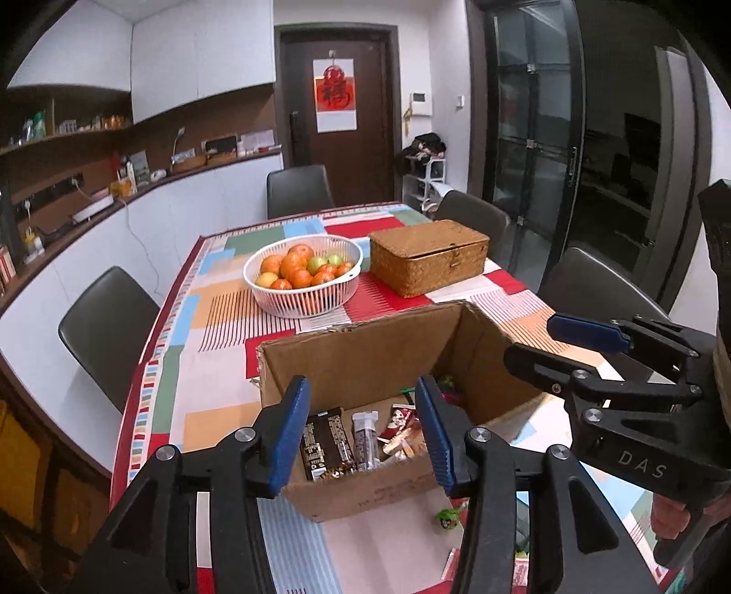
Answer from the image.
Along the camera's viewing axis, the dark snack bar seen at (327, 446) is 0.30 m out.
The distance separating the cardboard box seen at (360, 496) and the dark snack bar seen at (327, 446) is roughly 0.11 m.
Weighing the cardboard box seen at (360, 496) against point (379, 144) for camera distance, the nearer is the cardboard box seen at (360, 496).
Point (518, 375) and point (379, 144) are 2.51 m apart.
